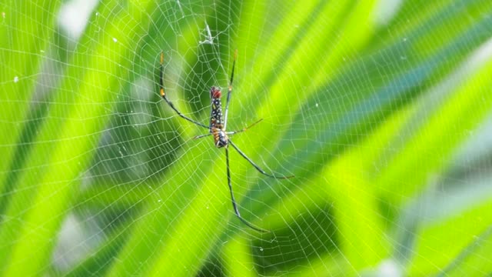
Q1. How far away from the viewer does the spider @ x=221, y=131 sit, in millimetres? Digits only.
A1. 465

Q2. How long does the spider @ x=221, y=131 measure from end to end, in millimetres? Digits only.
A2. 115

